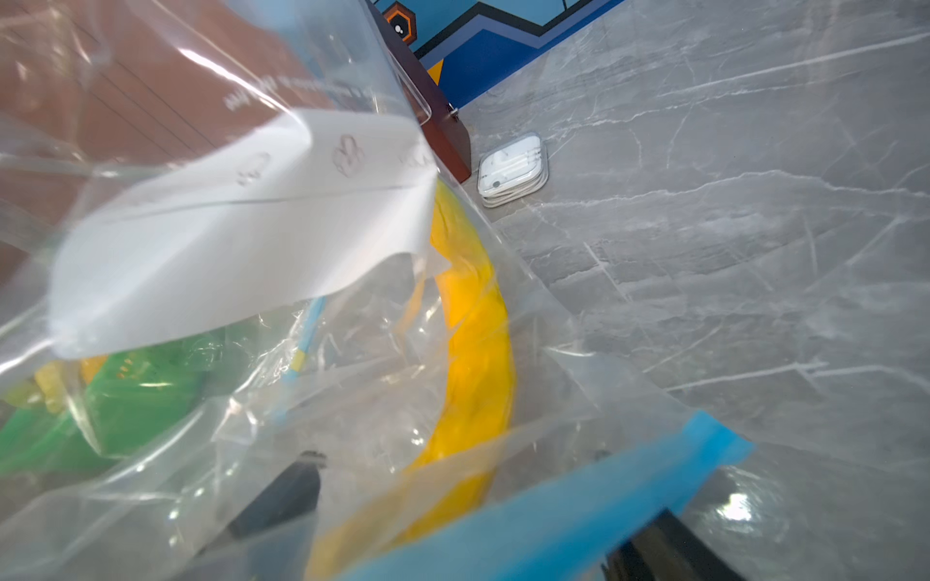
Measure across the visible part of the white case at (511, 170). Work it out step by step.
Actual span ≈ 6.6 cm
Opposite edges: (477, 186), (547, 155)
Span in pixels = √((547 - 477)² + (186 - 155)²) = 77 px
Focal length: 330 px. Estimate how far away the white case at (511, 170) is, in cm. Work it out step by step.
Depth = focal length × actual span / span in pixels = 330 × 6.6 / 77 = 28.3 cm
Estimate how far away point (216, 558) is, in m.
0.060
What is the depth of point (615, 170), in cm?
23.8
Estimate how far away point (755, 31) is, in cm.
24.1
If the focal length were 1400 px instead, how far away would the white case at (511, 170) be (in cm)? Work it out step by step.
Depth = focal length × actual span / span in pixels = 1400 × 6.6 / 77 = 120.0 cm
